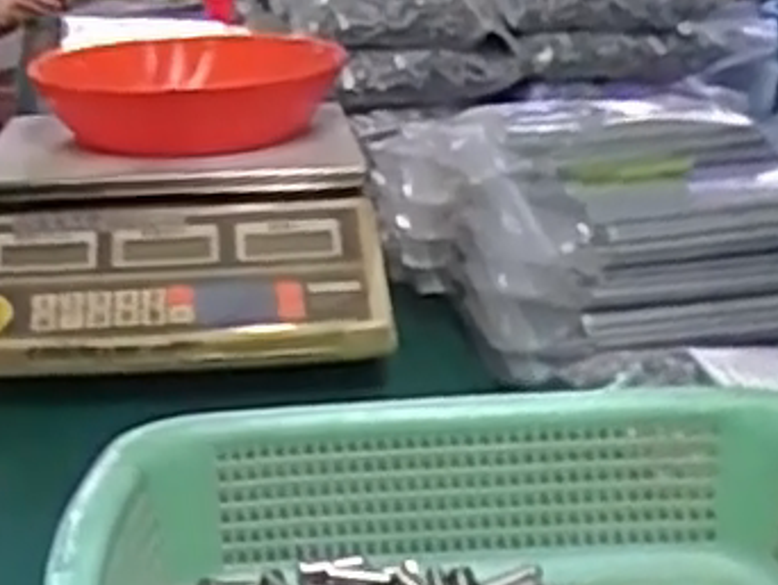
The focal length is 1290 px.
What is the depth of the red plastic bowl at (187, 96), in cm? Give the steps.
Edges: (28, 78), (345, 60)
Actual span ≈ 22.2 cm
Span in the image = √((345 − 28)² + (78 − 60)²) = 318 px
Distance = focal length × actual span ÷ span in the image = 1290 × 22.2 ÷ 318 = 90.1 cm
